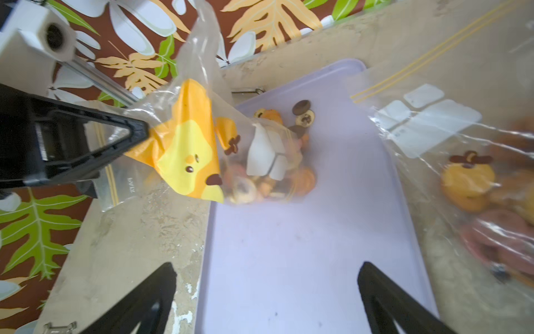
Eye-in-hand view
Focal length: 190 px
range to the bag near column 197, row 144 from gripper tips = 111 mm
